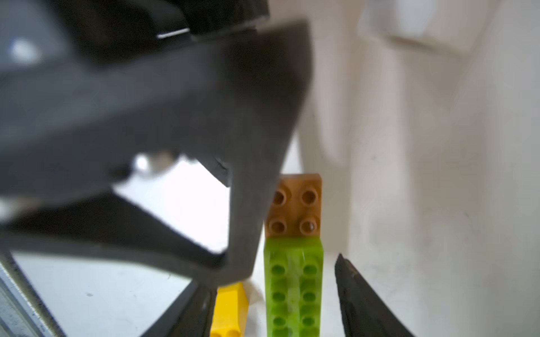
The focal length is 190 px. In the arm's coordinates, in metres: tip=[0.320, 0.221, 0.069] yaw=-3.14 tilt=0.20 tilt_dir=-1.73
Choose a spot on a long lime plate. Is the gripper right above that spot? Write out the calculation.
Long lime plate: at (294, 280)
Spot straight below the gripper: (274, 270)
Offset right in the picture ≈ 0.010 m
Offset up in the picture ≈ -0.007 m
Picture right, in the arm's axes = (cos(yaw), sin(yaw)) = (cos(-3.14), sin(-3.14)) = (-1.000, -0.002)
Picture up, in the arm's axes = (-sin(yaw), cos(yaw)) = (0.002, -1.000)
Move = offset right · picture right + offset up · picture up = 0.010 · (-1.000, -0.002) + (-0.007) · (0.002, -1.000) = (-0.010, 0.007) m
New position = tip + move = (0.320, 0.221) + (-0.010, 0.007) = (0.310, 0.228) m
Distance to move = √((-0.010)² + 0.007²) = 0.012 m
Lined up (within 0.02 m)? 0.012 < 0.02, so yes
